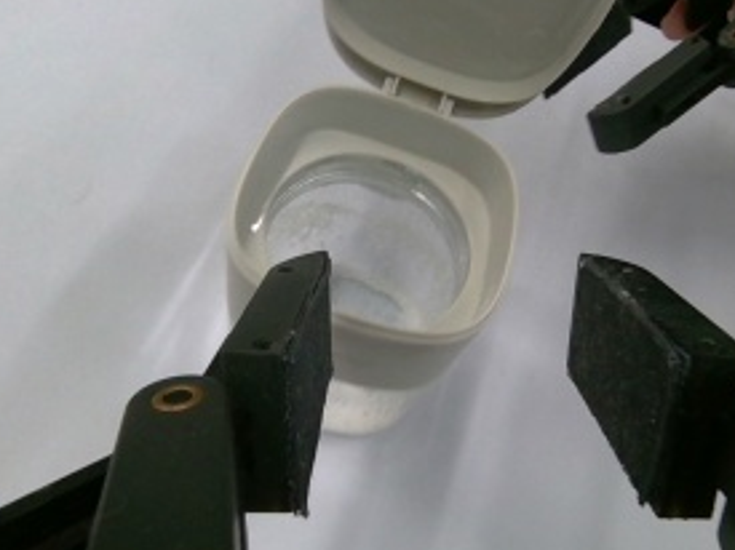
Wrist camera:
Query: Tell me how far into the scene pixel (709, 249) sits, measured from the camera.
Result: About 30.7 cm
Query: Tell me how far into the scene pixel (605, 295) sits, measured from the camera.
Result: About 9.4 cm
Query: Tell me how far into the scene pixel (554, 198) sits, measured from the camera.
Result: About 30.2 cm
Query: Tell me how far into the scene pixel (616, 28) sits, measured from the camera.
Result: About 21.0 cm
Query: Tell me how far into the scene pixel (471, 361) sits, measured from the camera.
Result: About 25.1 cm
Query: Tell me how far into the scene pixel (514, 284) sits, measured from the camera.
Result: About 27.3 cm
